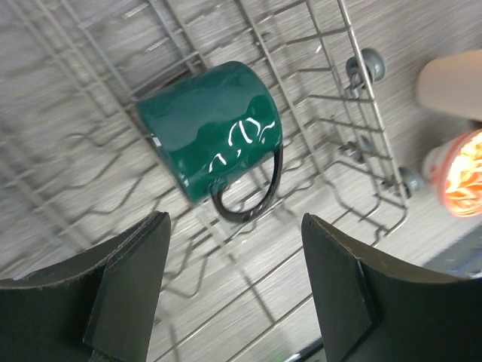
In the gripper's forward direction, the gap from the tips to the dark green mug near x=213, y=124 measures 7.1 cm.
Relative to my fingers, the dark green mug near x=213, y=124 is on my left.
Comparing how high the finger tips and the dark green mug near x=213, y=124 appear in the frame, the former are lower.
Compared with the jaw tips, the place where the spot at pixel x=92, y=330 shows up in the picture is lower.
